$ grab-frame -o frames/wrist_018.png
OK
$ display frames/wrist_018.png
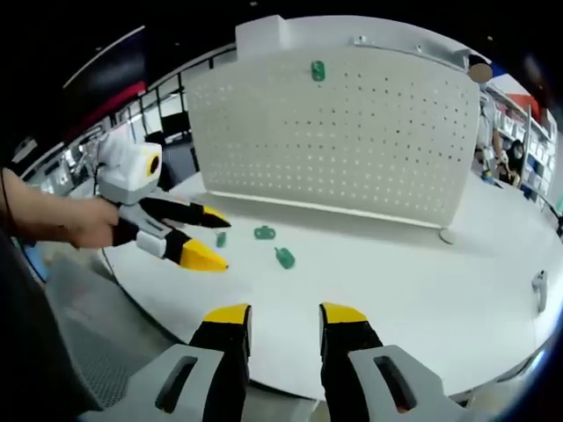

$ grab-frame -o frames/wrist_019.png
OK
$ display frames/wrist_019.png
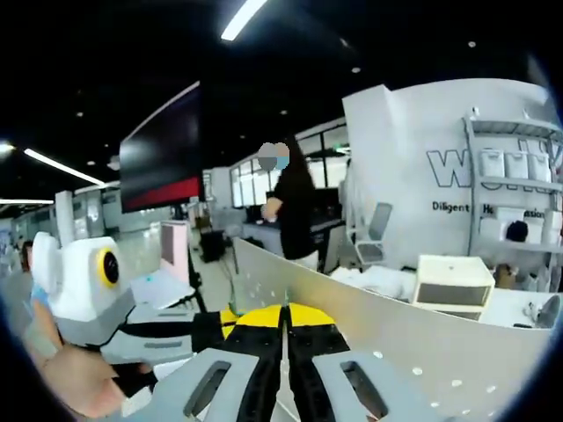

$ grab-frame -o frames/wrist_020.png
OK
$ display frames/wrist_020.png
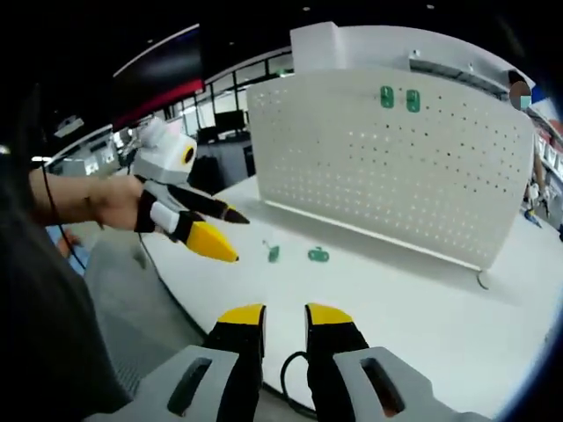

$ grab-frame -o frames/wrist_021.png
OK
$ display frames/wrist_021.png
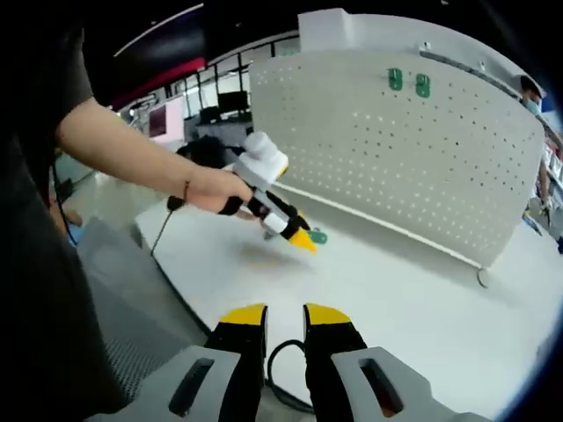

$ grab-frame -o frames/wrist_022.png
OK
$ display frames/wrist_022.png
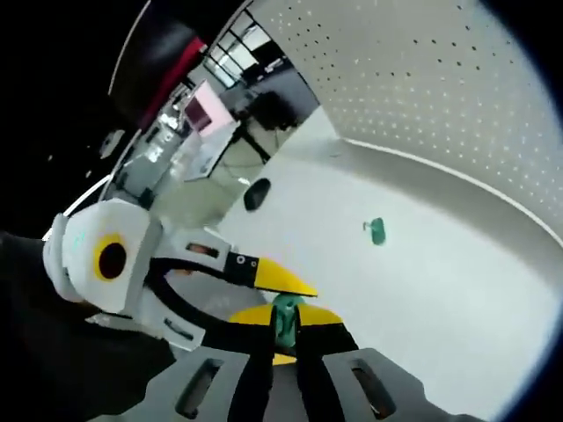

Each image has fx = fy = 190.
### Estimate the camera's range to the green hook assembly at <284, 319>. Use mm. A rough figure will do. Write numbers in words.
one hundred seventeen millimetres

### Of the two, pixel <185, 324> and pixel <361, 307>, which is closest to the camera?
pixel <185, 324>

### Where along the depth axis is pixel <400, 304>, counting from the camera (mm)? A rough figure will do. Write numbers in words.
one hundred ninety-nine millimetres

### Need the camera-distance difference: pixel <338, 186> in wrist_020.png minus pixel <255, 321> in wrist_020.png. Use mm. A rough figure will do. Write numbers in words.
three hundred thirty-six millimetres

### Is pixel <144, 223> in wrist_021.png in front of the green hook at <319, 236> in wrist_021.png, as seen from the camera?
no

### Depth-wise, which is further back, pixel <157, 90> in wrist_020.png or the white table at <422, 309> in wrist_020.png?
pixel <157, 90> in wrist_020.png

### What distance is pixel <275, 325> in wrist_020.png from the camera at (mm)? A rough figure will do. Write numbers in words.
two hundred fifty-seven millimetres

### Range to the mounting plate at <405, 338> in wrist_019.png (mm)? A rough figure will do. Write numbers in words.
fifty-eight millimetres

